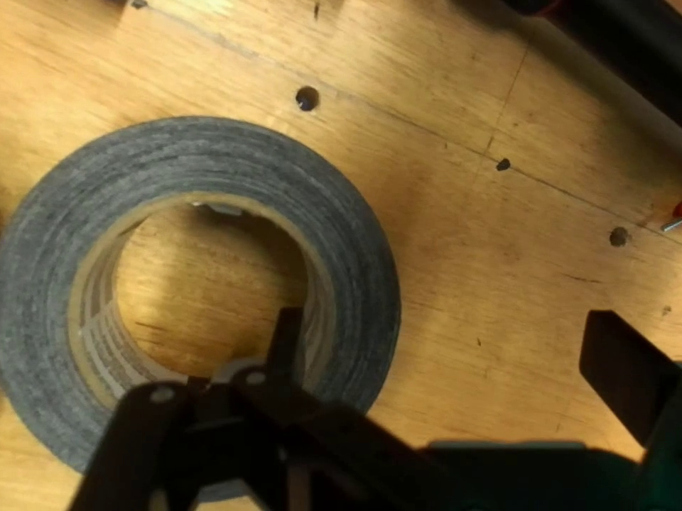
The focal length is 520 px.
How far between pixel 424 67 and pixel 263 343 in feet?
0.437

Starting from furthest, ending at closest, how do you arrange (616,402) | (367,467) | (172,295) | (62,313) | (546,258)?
(546,258), (172,295), (62,313), (616,402), (367,467)

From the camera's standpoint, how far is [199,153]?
160mm

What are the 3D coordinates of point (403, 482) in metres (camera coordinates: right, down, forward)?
(0.009, 0.034, 0.077)

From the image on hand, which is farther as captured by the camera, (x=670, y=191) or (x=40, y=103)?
(x=670, y=191)

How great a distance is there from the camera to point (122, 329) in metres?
0.206

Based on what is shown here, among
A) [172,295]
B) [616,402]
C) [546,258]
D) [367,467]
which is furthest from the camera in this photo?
[546,258]

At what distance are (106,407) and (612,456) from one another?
5.65 inches

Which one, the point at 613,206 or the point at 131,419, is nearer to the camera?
the point at 131,419

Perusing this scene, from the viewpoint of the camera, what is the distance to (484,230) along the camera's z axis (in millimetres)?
233

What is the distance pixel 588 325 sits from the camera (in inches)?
6.18

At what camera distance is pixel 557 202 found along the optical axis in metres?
0.237

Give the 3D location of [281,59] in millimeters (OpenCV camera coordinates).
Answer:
(-23, -77, 205)

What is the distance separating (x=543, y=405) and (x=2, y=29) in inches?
10.83

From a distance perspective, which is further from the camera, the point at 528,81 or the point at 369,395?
the point at 528,81

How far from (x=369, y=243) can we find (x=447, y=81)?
8.9 centimetres

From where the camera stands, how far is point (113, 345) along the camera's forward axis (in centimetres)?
18.8

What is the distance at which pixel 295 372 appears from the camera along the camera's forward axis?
0.128 metres

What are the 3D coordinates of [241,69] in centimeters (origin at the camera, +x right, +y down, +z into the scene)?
(-3.8, -7.2, 20.3)

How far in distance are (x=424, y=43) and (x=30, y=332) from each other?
178 millimetres

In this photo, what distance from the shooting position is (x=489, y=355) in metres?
0.243

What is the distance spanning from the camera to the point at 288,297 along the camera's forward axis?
0.220 meters
